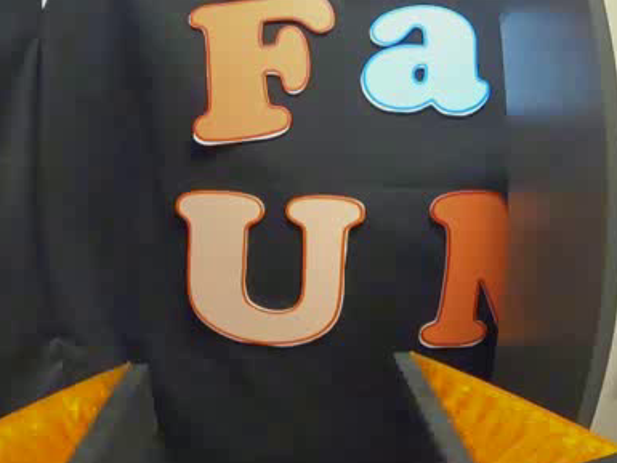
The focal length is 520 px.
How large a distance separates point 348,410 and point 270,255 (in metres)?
0.36

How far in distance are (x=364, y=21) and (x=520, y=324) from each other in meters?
0.65

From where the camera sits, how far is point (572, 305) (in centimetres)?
42.4

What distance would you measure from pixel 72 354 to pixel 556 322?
884mm

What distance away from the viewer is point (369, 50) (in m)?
0.86

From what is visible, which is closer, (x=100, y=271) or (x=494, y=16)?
(x=494, y=16)

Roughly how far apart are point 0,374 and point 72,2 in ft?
2.91

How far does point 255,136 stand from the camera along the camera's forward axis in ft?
2.94

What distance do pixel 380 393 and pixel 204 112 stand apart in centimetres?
67.0

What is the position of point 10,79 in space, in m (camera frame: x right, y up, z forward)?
(-0.577, 0.311, 0.826)

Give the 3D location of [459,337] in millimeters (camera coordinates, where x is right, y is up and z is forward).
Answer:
(258, -214, 845)

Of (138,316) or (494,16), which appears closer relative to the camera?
(494,16)

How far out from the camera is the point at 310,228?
2.896ft

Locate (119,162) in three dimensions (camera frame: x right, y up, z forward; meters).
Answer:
(-0.376, 0.147, 0.962)

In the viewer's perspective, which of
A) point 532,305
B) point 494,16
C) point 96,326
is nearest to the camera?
point 532,305

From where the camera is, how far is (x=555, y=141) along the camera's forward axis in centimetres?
46.0

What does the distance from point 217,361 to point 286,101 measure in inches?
22.36

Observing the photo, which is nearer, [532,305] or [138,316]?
[532,305]

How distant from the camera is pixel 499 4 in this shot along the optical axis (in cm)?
82.5

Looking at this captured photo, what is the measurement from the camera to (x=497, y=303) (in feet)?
2.71

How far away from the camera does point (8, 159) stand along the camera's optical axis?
2.762 ft

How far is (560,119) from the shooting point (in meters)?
0.44

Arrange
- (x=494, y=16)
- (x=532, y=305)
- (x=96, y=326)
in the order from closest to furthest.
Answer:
1. (x=532, y=305)
2. (x=494, y=16)
3. (x=96, y=326)
